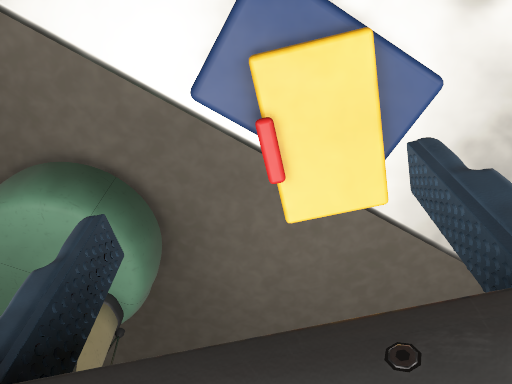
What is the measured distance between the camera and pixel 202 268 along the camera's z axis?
55.07 inches

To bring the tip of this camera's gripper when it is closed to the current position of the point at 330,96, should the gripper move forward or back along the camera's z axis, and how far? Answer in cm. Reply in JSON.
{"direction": "forward", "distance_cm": 6.7}

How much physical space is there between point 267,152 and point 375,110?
0.062 metres

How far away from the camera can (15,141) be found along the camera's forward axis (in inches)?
46.52

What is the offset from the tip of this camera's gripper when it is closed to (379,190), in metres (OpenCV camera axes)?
(0.073, -0.005, 0.094)

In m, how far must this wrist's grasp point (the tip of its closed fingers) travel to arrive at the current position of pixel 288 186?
0.094

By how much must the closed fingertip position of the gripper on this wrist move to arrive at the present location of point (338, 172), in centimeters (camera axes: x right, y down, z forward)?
(4.8, -1.5, 8.8)

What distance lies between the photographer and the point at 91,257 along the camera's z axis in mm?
138

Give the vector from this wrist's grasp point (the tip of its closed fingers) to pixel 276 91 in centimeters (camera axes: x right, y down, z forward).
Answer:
(1.1, -5.6, 6.5)

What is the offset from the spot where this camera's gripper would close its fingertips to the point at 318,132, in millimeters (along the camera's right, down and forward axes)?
(34, -37, 76)

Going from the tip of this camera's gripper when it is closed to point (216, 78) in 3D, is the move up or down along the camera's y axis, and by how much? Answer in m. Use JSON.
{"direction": "up", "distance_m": 0.065}

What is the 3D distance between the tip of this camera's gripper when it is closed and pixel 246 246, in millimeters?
1219

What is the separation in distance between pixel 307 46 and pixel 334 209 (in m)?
0.097

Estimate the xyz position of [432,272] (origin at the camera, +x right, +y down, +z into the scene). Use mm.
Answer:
(603, 275, 1418)

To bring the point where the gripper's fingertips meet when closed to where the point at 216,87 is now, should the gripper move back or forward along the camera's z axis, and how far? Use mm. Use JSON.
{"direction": "forward", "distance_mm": 72}

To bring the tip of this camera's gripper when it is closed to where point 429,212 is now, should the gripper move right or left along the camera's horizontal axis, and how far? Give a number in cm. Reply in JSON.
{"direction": "right", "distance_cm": 5.6}

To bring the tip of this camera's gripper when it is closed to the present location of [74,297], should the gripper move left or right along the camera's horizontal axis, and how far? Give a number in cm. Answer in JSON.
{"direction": "left", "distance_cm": 5.4}

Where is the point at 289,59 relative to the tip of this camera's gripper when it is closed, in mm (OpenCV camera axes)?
(17, -71, 58)

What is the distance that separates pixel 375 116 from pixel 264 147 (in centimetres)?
6.2

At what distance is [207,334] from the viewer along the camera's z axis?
60.68 inches
